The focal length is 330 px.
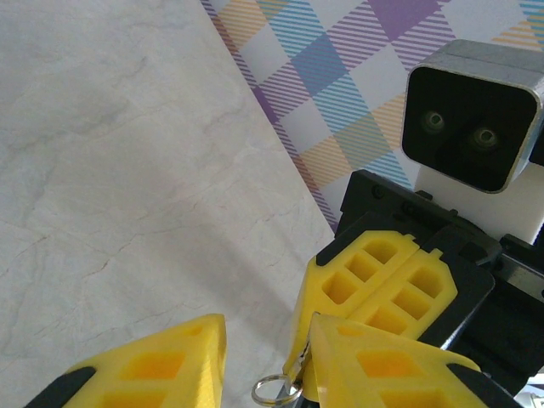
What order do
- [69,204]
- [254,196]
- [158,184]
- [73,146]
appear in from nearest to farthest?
1. [69,204]
2. [73,146]
3. [158,184]
4. [254,196]

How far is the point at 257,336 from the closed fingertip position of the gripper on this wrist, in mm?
341

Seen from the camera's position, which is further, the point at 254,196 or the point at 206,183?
the point at 254,196

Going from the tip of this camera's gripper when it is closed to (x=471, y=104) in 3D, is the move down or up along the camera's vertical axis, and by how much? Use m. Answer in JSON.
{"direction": "up", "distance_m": 0.069}

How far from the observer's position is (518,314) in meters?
0.130

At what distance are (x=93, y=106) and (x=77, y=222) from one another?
14.0 centimetres

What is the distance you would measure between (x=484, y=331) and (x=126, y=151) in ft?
1.176

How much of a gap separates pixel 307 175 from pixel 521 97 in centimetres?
65.4

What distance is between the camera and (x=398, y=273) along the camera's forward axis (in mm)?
120

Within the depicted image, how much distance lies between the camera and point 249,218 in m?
0.492

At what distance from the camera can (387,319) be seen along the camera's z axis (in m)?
0.110

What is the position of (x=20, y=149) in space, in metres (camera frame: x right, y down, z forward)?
(-0.213, -0.048, 0.286)

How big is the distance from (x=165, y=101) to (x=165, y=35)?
0.460 feet

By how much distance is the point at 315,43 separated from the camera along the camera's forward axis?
0.654m

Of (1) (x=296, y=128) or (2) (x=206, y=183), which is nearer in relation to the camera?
(2) (x=206, y=183)

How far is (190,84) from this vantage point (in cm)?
51.6

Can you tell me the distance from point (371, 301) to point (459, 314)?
0.091 feet

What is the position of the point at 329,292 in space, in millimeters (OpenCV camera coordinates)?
(23, 33, 124)

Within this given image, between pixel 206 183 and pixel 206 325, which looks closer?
pixel 206 325

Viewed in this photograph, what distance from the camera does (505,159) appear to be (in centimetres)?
11.3

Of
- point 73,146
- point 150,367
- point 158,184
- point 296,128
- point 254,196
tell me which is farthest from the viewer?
point 296,128

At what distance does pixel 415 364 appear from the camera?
0.213 feet

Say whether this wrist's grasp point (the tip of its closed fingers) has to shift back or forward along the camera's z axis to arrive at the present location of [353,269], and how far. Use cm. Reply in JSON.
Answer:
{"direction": "forward", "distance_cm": 3.5}

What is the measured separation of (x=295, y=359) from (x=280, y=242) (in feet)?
1.372

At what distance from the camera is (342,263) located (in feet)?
0.408

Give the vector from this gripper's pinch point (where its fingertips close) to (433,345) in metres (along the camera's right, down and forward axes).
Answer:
(0.050, 0.008, 0.009)

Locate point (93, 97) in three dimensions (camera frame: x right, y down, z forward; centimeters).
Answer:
(-19.2, -11.9, 36.7)
